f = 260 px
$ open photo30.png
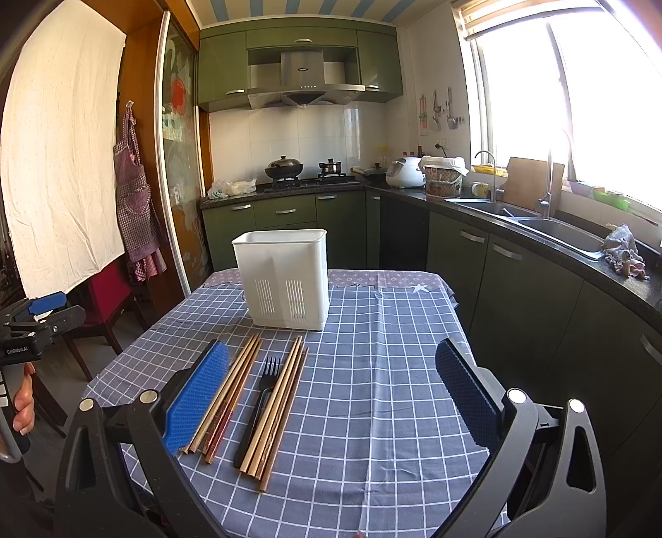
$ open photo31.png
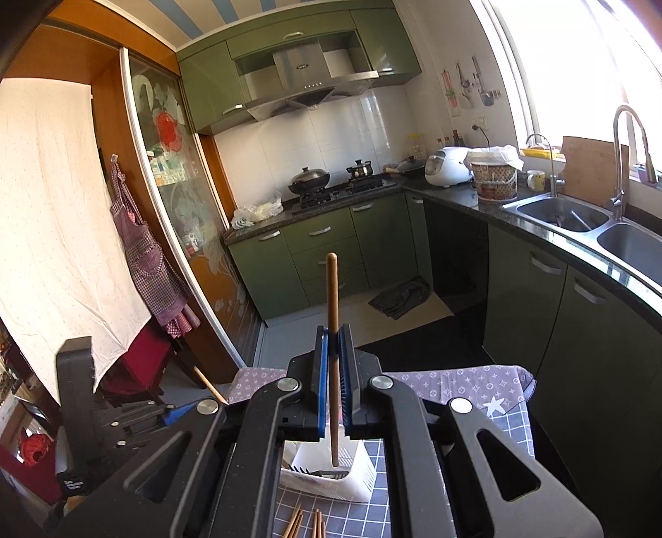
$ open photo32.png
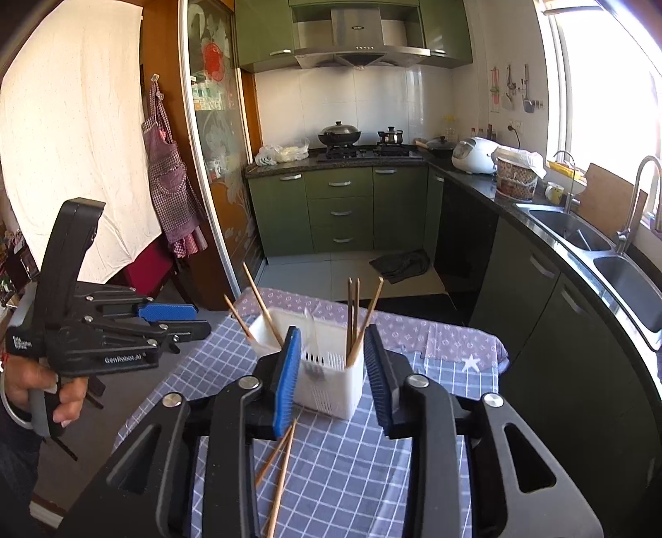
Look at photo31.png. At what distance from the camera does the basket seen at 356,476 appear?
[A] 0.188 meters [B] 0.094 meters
[A] 0.188 meters
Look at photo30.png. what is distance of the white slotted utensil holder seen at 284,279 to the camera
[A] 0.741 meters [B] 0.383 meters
[B] 0.383 meters
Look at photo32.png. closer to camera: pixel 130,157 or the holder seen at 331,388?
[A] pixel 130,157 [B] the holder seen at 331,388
[B] the holder seen at 331,388
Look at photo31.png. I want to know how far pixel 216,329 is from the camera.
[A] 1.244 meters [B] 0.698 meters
[A] 1.244 meters
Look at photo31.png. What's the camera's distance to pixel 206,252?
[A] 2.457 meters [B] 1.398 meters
[B] 1.398 meters
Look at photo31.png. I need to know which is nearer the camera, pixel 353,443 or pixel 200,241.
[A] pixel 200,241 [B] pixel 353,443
[B] pixel 353,443
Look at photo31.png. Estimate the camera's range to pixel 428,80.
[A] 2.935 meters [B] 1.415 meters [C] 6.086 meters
[B] 1.415 meters
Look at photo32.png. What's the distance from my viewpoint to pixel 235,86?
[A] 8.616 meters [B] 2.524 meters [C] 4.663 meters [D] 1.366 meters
[D] 1.366 meters
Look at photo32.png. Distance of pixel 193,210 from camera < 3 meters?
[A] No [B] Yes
[B] Yes
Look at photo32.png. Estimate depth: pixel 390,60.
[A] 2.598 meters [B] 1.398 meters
[B] 1.398 meters
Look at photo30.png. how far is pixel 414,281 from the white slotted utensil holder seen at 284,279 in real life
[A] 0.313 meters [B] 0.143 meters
[A] 0.313 meters
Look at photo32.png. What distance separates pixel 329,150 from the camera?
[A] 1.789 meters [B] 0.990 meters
[A] 1.789 meters
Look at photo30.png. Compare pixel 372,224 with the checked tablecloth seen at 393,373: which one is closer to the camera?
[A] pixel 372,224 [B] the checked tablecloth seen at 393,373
[B] the checked tablecloth seen at 393,373
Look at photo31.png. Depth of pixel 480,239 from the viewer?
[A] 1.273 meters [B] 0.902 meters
[B] 0.902 meters
